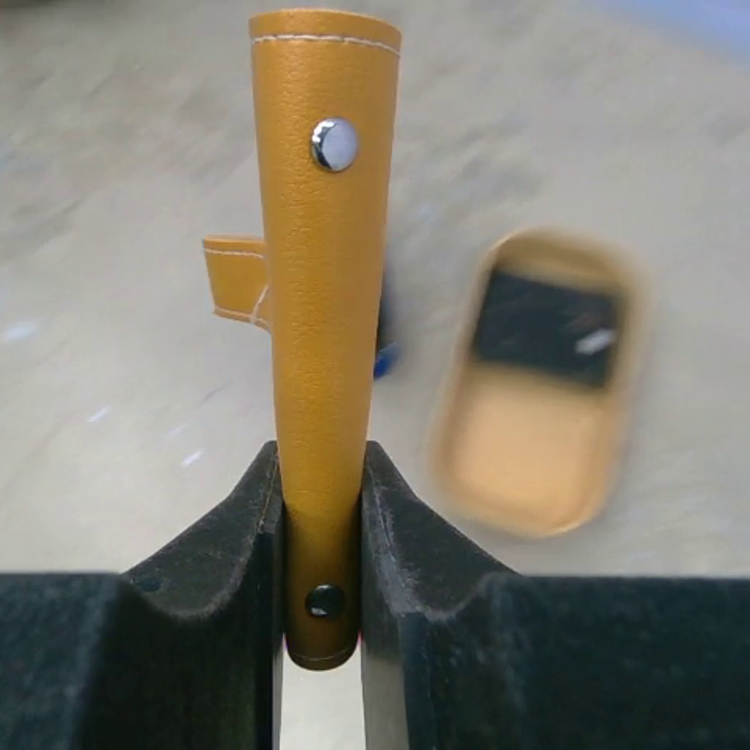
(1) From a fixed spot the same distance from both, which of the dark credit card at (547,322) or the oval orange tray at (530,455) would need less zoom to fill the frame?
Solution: The oval orange tray.
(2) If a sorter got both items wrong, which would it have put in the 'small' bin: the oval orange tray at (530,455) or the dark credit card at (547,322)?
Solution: The oval orange tray.
